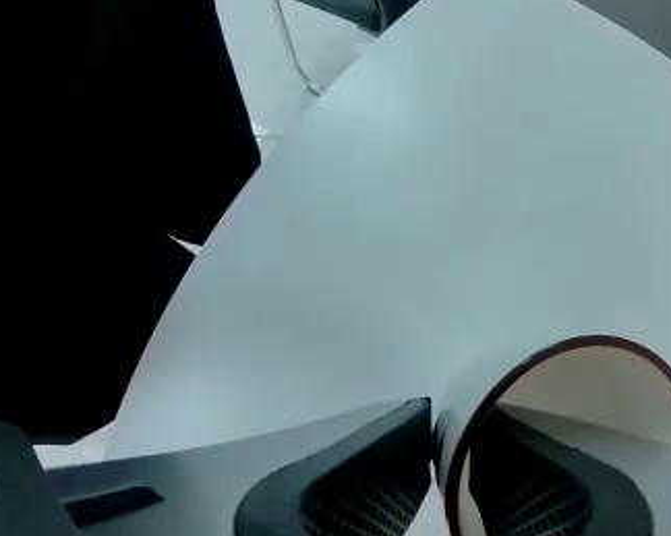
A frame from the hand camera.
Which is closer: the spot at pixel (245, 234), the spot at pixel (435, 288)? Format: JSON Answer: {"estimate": "spot at pixel (435, 288)"}
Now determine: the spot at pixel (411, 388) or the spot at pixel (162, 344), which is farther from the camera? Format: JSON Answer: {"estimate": "spot at pixel (162, 344)"}
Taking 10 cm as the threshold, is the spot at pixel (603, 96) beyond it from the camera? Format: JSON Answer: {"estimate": true}
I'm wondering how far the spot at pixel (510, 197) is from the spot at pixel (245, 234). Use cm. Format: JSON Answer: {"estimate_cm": 16.0}
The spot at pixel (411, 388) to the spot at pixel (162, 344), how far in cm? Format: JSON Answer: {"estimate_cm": 14.5}
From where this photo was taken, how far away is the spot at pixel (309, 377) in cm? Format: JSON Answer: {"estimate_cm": 16.8}
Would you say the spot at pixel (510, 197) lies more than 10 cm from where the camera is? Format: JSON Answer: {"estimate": true}
